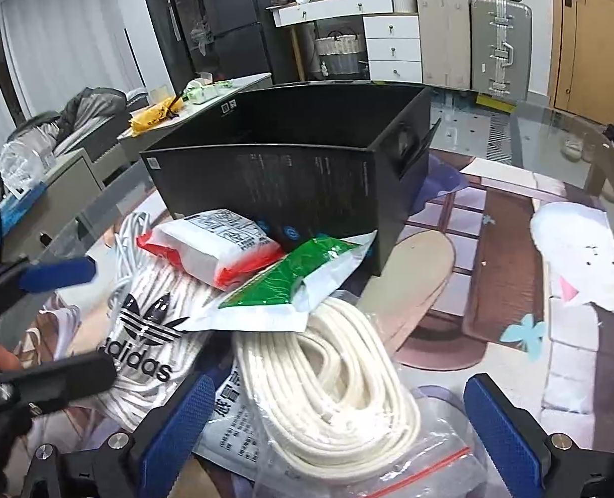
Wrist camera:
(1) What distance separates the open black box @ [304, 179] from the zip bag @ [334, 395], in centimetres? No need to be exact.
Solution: 10 centimetres
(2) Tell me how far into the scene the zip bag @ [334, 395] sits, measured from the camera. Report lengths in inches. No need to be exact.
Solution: 4 inches
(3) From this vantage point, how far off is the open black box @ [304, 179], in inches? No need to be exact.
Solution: 6 inches
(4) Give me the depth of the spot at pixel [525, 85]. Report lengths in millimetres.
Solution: 1244 millimetres
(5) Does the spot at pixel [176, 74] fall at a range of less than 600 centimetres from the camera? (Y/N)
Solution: Y
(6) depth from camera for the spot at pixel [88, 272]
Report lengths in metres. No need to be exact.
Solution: 0.17 metres
